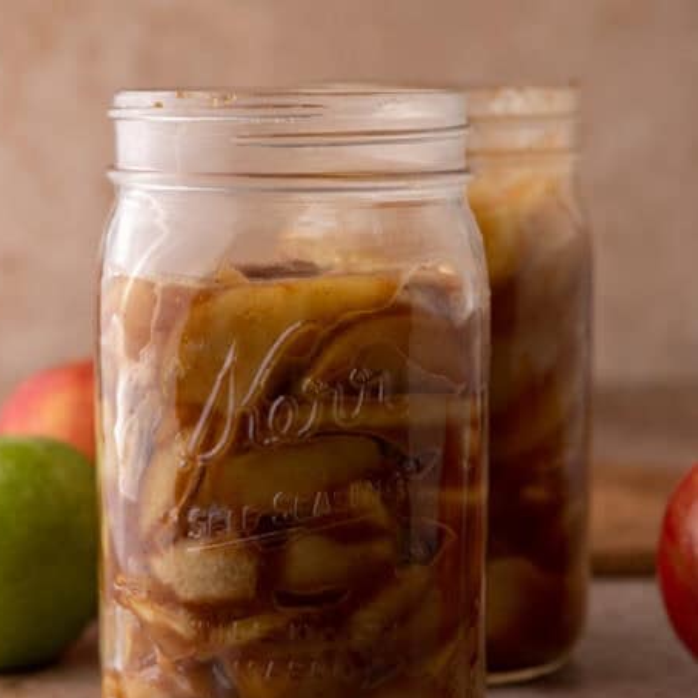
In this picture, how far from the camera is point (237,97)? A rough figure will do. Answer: Around 59 centimetres.
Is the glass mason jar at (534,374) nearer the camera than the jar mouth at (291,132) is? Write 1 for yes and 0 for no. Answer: 0
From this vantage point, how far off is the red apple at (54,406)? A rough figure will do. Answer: It's about 83 centimetres away.
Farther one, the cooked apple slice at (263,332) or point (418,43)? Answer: It would be point (418,43).
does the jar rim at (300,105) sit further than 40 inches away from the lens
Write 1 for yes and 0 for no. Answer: 0
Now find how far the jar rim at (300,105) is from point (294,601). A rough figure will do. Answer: roughly 12 centimetres
